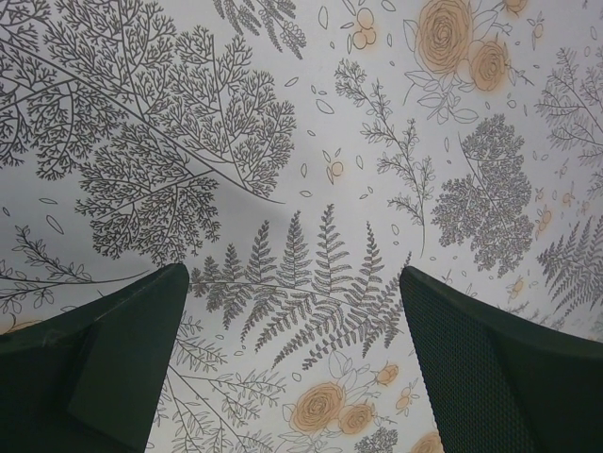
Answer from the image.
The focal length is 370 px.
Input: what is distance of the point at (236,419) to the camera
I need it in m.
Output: ~0.218 m
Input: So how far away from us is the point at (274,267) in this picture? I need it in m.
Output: ~0.196 m
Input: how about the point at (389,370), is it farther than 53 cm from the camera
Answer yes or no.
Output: no
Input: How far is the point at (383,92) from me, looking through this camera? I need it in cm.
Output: ~19.1 cm
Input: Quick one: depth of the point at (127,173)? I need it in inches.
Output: ~6.0 in
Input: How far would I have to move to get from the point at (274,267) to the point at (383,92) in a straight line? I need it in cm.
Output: ~10.7 cm
